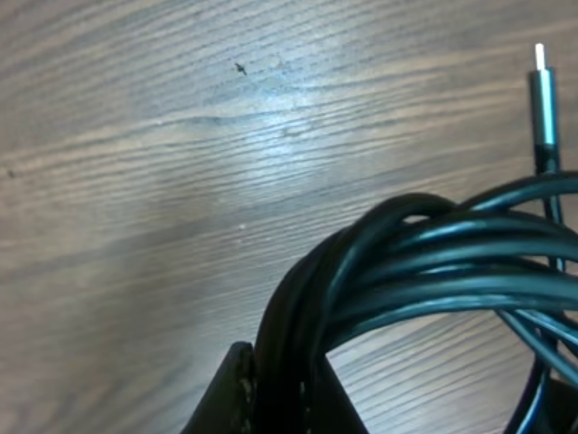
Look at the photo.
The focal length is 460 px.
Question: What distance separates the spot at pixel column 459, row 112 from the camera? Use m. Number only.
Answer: 0.327

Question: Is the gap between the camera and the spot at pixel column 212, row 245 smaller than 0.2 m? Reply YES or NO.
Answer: NO

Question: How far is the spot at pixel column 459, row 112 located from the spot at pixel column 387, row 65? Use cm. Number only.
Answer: 6.2

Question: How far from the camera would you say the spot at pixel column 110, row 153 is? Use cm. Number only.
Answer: 29.8

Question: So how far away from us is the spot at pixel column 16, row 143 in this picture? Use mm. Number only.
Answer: 289

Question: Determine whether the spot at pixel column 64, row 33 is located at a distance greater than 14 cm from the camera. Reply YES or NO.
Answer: YES

